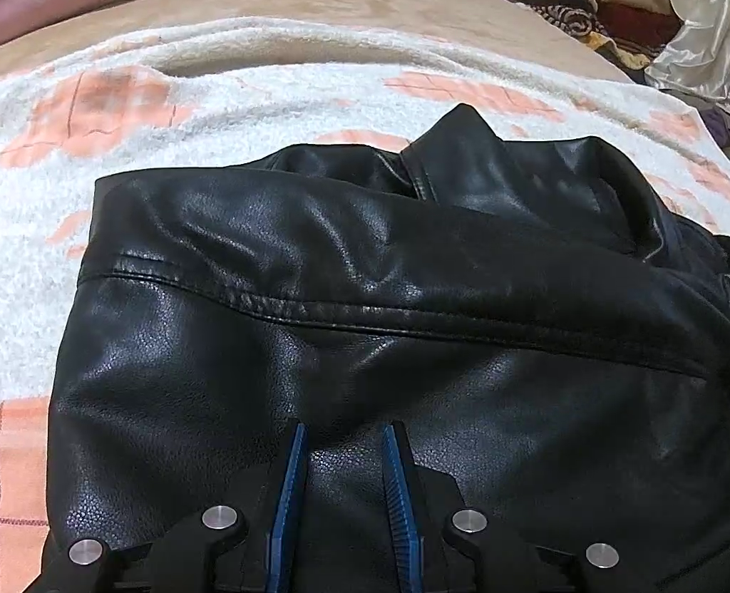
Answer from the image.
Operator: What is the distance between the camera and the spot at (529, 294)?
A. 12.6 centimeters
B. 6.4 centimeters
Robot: A
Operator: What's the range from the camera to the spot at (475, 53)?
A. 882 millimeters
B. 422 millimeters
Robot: B
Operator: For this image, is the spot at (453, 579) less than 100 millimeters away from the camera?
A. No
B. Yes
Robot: B
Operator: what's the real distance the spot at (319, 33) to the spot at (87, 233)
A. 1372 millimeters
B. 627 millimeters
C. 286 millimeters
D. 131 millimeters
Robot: C
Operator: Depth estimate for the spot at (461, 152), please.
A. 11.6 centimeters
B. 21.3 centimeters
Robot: B
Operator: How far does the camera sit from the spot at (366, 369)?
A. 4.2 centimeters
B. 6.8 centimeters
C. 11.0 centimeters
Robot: C
